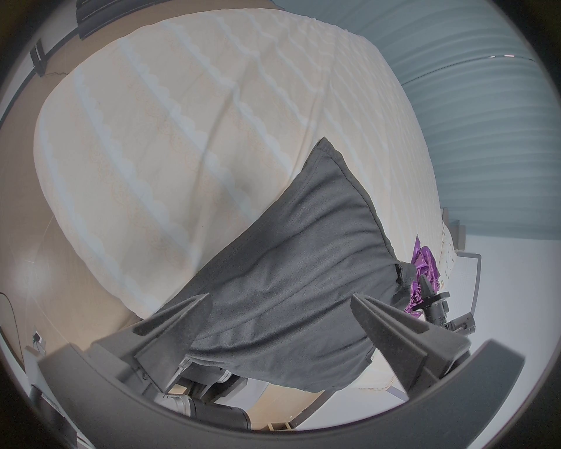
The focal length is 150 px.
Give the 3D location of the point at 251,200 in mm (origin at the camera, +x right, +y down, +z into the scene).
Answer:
(-31, -26, 164)

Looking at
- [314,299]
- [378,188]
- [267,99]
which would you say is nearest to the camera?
[267,99]

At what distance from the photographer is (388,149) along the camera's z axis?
33.3 centimetres

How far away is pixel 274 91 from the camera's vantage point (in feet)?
0.563

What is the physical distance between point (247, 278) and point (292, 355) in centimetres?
16.6

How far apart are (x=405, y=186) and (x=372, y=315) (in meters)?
0.509

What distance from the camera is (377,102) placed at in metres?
0.325

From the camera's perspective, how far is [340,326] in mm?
247

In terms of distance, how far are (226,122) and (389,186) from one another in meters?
0.379

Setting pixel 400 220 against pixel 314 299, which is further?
pixel 400 220

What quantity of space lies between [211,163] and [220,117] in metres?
0.058

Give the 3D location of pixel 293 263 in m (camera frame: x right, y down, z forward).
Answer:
(0.017, 0.048, 0.183)

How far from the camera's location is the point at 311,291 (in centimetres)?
20.4

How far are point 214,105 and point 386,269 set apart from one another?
17.87 inches

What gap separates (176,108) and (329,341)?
420 millimetres

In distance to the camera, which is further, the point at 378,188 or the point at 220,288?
the point at 378,188

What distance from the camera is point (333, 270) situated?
0.223 meters

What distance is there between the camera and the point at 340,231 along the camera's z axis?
226 mm

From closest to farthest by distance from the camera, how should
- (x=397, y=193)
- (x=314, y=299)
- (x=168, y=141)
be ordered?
1. (x=168, y=141)
2. (x=314, y=299)
3. (x=397, y=193)

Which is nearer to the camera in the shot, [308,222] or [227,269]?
[227,269]

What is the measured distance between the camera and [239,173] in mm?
157

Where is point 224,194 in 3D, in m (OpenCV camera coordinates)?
(-0.056, -0.031, 0.150)

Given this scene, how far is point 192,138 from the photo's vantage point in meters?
0.130
